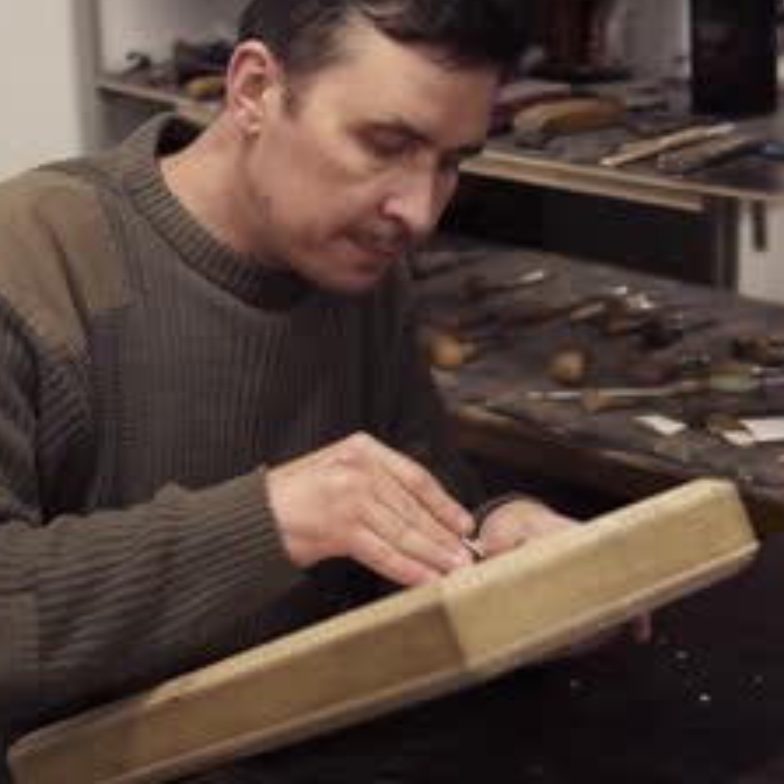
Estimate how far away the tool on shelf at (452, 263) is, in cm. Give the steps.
Edge pixels: (411, 269), (484, 255)
Physical span across the view ≈ 9.8 cm
Apparent span = √((484 − 411)² + (269 − 255)²) = 74 px
Focal length ≈ 1960 px
Depth = focal length × physical span ÷ apparent span = 1960 × 9.8 ÷ 74 = 259.6 cm
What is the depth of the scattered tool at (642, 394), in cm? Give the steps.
Edge pixels: (524, 400), (762, 380)
Physical span across the view ≈ 25.5 cm
Apparent span = √((762 − 524)² + (400 − 380)²) = 239 px
Depth = focal length × physical span ÷ apparent span = 1960 × 25.5 ÷ 239 = 209.1 cm
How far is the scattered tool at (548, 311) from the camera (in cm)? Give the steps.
Edge pixels: (506, 322), (603, 302)
Physical span across the view ≈ 12.1 cm
Apparent span = √((603 − 506)² + (322 − 302)²) = 99 px
Depth = focal length × physical span ÷ apparent span = 1960 × 12.1 ÷ 99 = 239.6 cm
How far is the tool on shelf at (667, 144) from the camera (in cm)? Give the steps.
Edge pixels: (599, 162), (734, 125)
Physical span across the view ≈ 14.4 cm
Apparent span = √((734 − 599)² + (162 − 125)²) = 140 px
Depth = focal length × physical span ÷ apparent span = 1960 × 14.4 ÷ 140 = 201.6 cm
